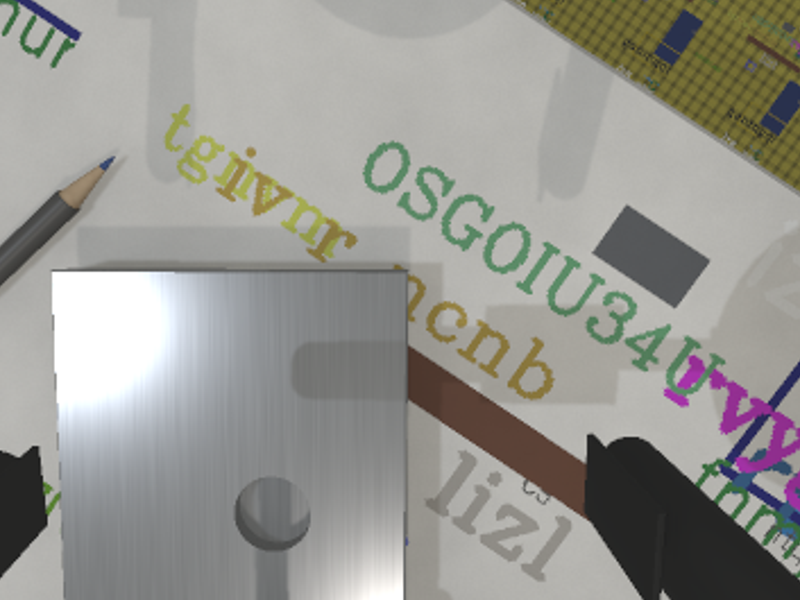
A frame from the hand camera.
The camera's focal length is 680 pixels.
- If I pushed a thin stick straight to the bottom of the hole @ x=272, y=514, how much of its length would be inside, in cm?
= 0.7
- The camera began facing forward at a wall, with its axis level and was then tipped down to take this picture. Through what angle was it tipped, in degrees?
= 85
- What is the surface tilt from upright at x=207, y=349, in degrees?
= 90
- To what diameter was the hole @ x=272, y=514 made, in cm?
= 2.4
